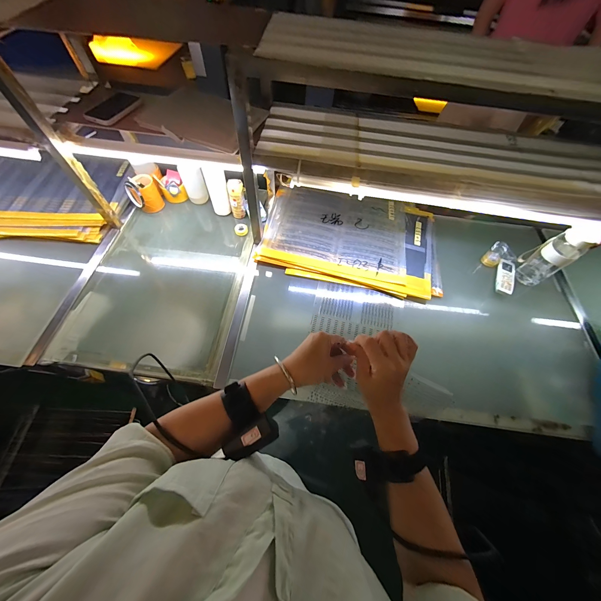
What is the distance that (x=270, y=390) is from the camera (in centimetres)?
35.5

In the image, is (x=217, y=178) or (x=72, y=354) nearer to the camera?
(x=72, y=354)

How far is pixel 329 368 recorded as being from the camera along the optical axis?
39.8cm

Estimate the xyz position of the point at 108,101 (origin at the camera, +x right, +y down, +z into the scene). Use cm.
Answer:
(-59.1, -61.4, 77.7)

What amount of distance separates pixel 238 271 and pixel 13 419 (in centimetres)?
107.6

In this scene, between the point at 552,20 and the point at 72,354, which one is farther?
the point at 552,20

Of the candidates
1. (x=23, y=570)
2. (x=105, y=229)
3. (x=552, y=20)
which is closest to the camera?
(x=23, y=570)

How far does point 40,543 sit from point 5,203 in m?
1.224

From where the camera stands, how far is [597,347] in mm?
807

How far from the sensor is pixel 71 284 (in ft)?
2.489

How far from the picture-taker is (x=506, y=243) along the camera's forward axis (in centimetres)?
85.0

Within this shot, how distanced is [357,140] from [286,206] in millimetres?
359

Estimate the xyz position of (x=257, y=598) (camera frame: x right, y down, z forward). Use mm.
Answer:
(-32, 223, 189)

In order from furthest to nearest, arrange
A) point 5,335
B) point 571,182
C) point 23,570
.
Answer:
point 5,335 > point 571,182 > point 23,570

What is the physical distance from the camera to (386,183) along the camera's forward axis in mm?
649

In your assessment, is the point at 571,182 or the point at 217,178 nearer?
the point at 571,182

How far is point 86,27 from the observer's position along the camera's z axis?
1.234m

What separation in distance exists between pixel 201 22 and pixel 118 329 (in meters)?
1.801

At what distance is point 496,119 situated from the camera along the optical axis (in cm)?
118.5

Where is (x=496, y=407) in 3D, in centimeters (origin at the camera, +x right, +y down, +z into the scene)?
(52.3, 28.6, 67.4)

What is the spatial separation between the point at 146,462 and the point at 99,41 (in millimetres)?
2382

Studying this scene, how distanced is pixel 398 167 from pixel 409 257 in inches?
14.88

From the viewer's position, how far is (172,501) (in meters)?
0.222
